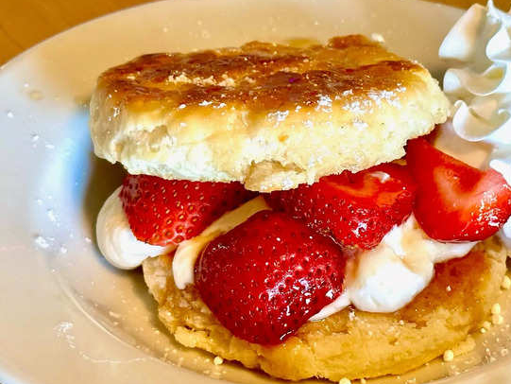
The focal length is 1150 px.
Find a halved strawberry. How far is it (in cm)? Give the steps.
Pixel: (268, 276)
Opposite edges: (200, 291), (344, 259)
Apparent size = √((344 − 200)² + (291 − 259)²) = 148 px
Actual size ≈ 3.6 cm
Depth = focal length × actual size / apparent size = 1150 × 3.6 / 148 = 28.0 cm
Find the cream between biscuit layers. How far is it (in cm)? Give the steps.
Pixel: (363, 274)
Opposite edges: (99, 237), (465, 254)
Apparent size = √((465 − 99)² + (254 − 237)²) = 366 px
Actual size ≈ 9.5 cm
Depth = focal length × actual size / apparent size = 1150 × 9.5 / 366 = 29.8 cm
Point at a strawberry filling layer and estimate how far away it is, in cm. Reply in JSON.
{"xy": [313, 237], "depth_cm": 28.9}
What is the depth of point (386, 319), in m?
0.293
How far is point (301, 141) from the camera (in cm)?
27.1
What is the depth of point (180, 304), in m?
0.296
